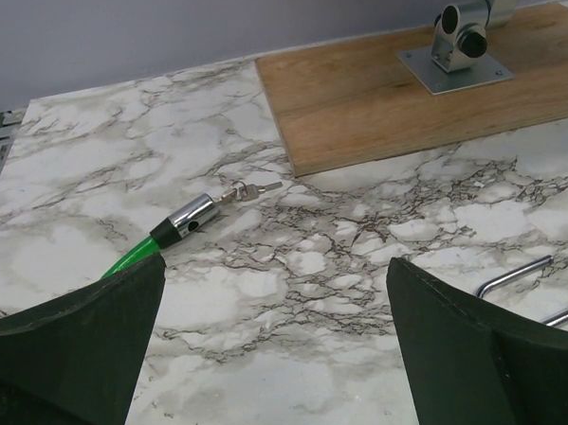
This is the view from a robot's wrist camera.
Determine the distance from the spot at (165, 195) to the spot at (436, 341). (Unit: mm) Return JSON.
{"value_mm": 306}
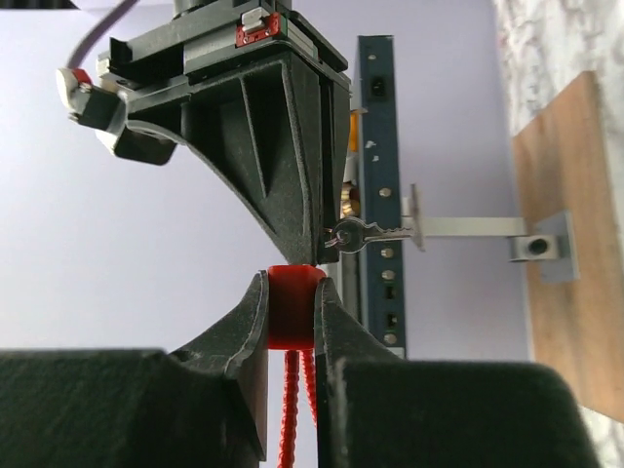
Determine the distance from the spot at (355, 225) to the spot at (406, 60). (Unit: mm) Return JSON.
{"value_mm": 758}
